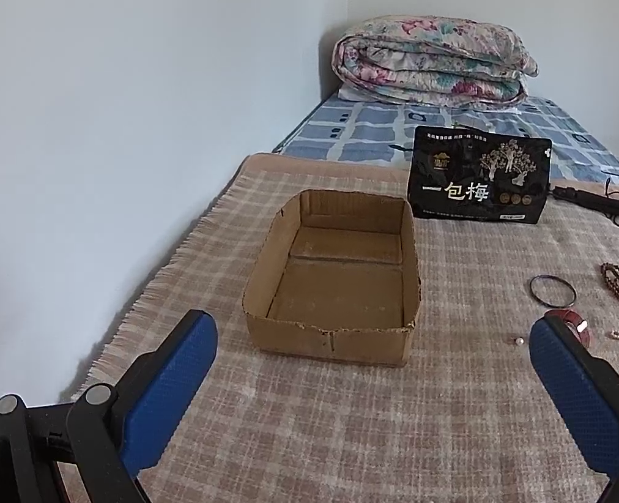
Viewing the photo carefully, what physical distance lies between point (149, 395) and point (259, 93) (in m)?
0.808

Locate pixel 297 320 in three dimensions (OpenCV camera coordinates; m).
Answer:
(-0.015, 0.078, 0.423)

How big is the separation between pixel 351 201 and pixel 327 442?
0.346 meters

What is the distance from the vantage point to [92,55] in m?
0.324

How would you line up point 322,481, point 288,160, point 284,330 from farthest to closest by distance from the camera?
point 288,160
point 284,330
point 322,481

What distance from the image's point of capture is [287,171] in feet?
2.470

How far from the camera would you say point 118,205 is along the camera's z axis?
43.0 centimetres

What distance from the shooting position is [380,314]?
0.421m

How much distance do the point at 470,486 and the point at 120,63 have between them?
22.26 inches

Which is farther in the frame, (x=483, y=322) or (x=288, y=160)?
(x=288, y=160)

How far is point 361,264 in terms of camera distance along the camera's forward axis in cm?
49.8

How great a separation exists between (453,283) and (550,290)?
138mm

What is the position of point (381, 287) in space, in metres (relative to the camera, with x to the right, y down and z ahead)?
(0.088, 0.045, 0.461)

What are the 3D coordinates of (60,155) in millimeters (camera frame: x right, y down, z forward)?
(-264, -88, 321)

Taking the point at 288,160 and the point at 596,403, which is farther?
the point at 288,160

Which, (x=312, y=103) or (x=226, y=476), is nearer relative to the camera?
(x=226, y=476)

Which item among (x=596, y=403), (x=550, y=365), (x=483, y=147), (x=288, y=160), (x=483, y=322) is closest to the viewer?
(x=596, y=403)

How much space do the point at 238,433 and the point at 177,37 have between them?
0.507m

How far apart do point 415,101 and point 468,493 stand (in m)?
1.247

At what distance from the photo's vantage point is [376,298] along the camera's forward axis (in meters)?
0.444

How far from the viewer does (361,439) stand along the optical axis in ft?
1.012

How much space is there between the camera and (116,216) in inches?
16.85

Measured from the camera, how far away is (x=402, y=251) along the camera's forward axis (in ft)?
1.647
